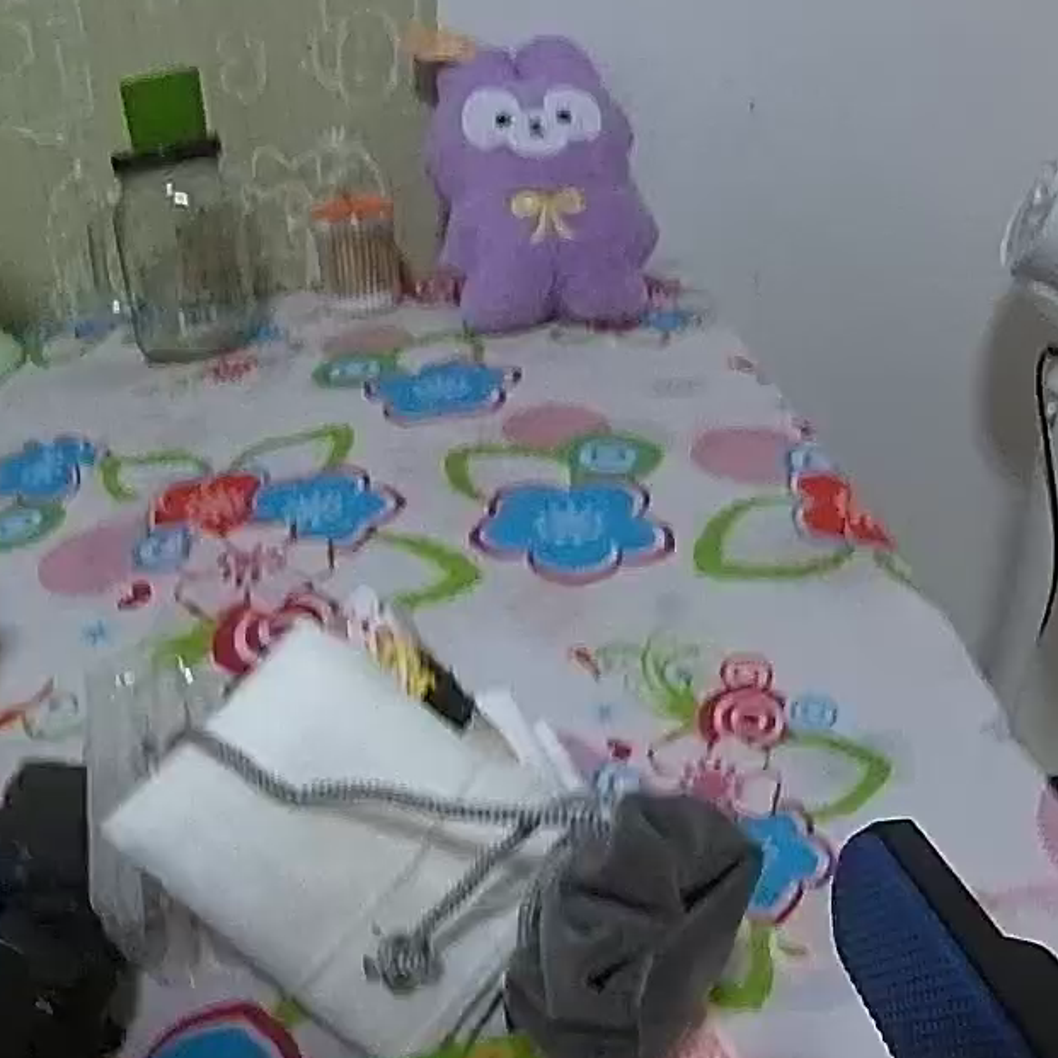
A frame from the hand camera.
If you slide a card upward over the picture from the bottom, which of the white drawstring pouch or the purple plush bunny disappears later? The purple plush bunny.
A rangefinder aimed at the purple plush bunny accidentally measured the white drawstring pouch instead. Is the resulting reading for the purple plush bunny too low or too high? Too low.
Say someone nudges the white drawstring pouch straight toward the middle of the picture. Would it slide right or left? Right.
The white drawstring pouch would linger in the frame longest under a pan in which direction, left or right? Left.
